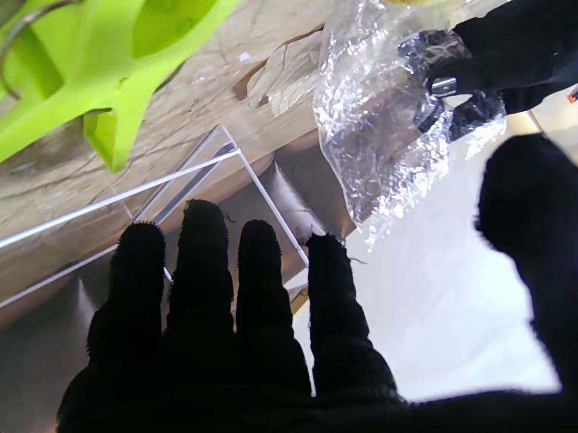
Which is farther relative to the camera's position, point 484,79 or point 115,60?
point 484,79

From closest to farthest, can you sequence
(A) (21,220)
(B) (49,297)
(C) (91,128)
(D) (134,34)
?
1. (D) (134,34)
2. (C) (91,128)
3. (A) (21,220)
4. (B) (49,297)

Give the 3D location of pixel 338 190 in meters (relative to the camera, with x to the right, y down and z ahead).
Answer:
(0.101, -0.056, 0.716)

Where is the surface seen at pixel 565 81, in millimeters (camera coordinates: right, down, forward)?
(187, -92, 243)

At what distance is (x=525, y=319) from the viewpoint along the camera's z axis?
762 millimetres

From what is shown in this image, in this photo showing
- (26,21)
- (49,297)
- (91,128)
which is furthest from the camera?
(49,297)

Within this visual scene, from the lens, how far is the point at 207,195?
521mm

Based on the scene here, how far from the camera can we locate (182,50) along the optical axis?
0.12m

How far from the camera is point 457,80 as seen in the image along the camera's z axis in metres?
0.23

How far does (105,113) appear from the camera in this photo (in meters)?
0.14

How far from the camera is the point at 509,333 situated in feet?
2.40

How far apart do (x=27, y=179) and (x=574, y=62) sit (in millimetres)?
355

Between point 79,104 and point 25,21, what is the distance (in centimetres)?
3.2

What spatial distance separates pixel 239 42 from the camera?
7.67 inches

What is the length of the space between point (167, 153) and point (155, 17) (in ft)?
0.63

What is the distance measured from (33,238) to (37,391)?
27.4cm

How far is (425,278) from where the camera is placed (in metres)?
0.72

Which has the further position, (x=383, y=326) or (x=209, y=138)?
(x=383, y=326)

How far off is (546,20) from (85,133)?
305mm

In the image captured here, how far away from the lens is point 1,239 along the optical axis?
0.759 ft

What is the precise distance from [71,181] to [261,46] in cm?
16.4

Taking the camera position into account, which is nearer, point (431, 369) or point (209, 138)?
point (209, 138)

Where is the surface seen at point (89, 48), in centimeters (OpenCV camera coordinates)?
(-5.7, -4.8, 8.7)
